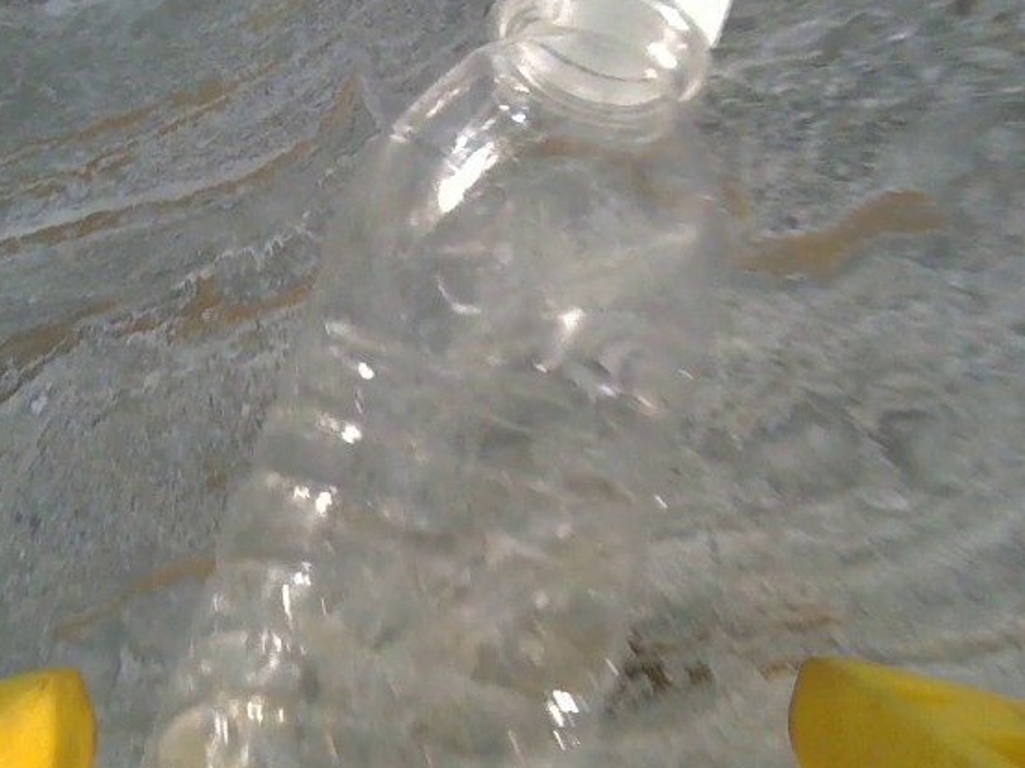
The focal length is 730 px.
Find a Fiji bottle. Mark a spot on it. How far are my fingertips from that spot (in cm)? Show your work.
Where the fingertips would meet: at (443, 700), depth ≈ 9.3 cm
Fiji bottle: at (398, 674), depth ≈ 13.2 cm
Ahead = object depth - fingertip depth = 13.2 - 9.3 = 3.9 cm
Right of the fingertips ≈ -0.8 cm
Down from the fingertips ≈ 1.0 cm
Total distance = √(ahead² + right² + down²) = √(3.9² + (-0.8)² + 1.0²) = 4.1 cm
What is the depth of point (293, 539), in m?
0.136
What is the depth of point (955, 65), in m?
0.115
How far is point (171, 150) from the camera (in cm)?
14.0
